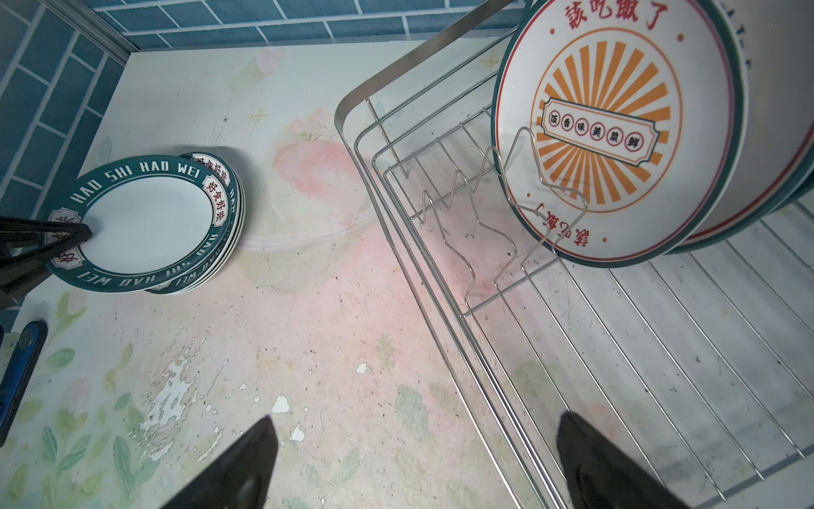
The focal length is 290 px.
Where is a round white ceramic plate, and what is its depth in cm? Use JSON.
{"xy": [623, 85], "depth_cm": 17.6}
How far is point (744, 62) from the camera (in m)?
0.123
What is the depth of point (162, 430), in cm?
34.2
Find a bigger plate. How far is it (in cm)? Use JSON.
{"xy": [151, 205], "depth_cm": 38.8}
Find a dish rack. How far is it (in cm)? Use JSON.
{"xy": [671, 347], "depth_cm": 25.2}
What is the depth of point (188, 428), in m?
0.335
